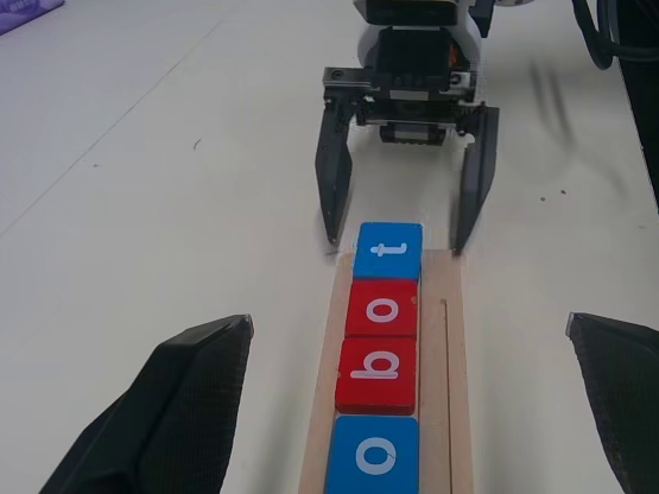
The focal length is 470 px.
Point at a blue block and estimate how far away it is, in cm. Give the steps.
Position in the image: (374, 463)
Opposite edges: (330, 461), (418, 464)
Size in the image = sqrt((418 - 330)**2 + (464 - 461)**2) = 88 px
Actual size ~ 2.7 cm
Distance = focal length * actual size / size in the image = 470 * 2.7 / 88 = 14.4 cm
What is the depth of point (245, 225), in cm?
26.7
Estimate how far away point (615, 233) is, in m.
0.235
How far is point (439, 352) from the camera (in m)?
0.193
